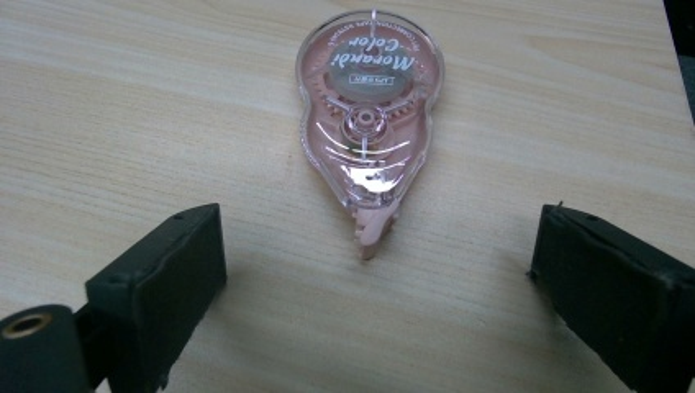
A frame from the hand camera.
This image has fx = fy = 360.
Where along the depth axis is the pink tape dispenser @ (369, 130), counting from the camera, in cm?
10.7
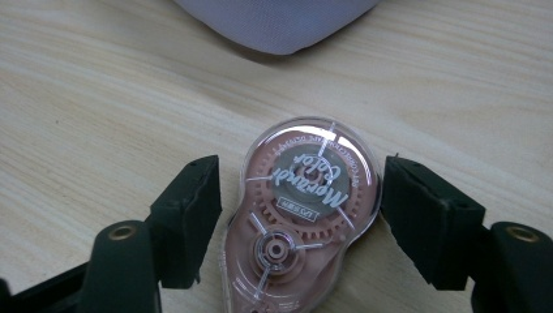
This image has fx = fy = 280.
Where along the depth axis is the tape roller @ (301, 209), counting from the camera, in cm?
10.0
